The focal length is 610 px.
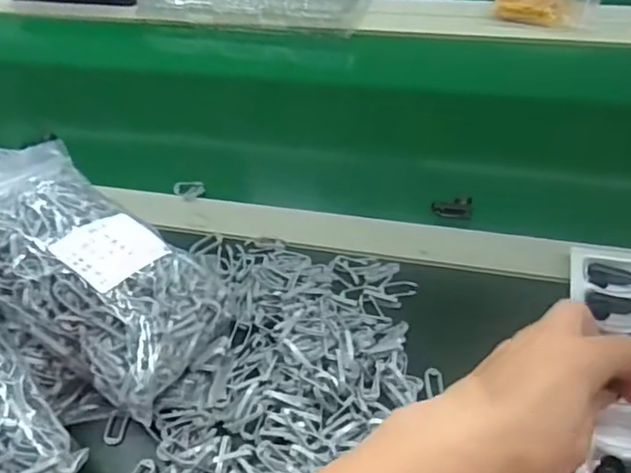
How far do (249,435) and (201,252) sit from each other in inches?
6.78

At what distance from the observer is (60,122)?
1140 mm

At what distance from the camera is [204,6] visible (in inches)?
30.17

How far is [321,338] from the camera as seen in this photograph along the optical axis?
1.437 ft

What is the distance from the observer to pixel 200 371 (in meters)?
0.453

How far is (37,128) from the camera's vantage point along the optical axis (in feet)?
3.750

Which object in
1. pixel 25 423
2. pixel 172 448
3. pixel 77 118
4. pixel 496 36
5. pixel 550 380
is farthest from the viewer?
pixel 77 118

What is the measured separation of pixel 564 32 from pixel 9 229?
59.9 centimetres

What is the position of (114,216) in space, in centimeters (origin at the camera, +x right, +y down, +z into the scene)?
(-14.6, -1.4, 44.4)

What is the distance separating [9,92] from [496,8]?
855 mm

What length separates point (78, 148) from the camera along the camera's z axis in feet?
3.872

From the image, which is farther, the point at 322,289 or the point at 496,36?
the point at 496,36

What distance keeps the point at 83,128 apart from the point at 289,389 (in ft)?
2.937

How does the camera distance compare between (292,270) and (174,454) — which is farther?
(292,270)

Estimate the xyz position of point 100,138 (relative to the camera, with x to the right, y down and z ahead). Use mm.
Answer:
(-410, -187, 1167)

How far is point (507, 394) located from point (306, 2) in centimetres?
58.7

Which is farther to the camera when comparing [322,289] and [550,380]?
[322,289]

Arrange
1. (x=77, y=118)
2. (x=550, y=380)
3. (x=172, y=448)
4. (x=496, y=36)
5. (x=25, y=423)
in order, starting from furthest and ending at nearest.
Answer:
1. (x=77, y=118)
2. (x=496, y=36)
3. (x=172, y=448)
4. (x=25, y=423)
5. (x=550, y=380)

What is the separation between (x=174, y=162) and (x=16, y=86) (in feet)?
0.986

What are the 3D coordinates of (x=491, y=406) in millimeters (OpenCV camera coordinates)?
(90, 87, 308)

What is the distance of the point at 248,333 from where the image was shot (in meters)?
0.468

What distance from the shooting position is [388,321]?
0.461 m

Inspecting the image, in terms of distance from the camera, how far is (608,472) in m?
0.374
